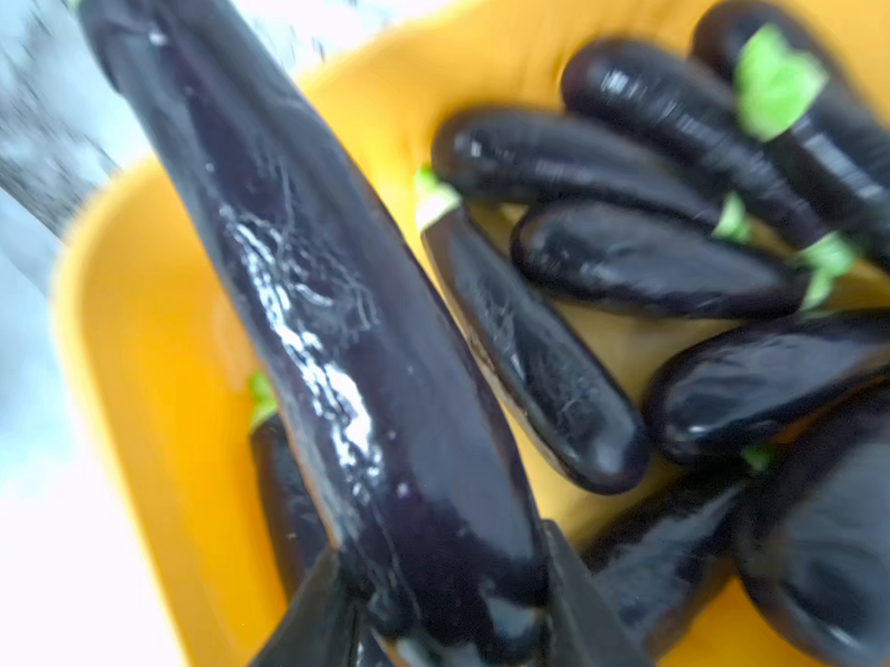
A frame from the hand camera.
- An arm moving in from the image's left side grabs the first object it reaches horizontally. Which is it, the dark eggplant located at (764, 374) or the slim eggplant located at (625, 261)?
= the slim eggplant
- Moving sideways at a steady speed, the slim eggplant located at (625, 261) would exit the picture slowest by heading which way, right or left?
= left
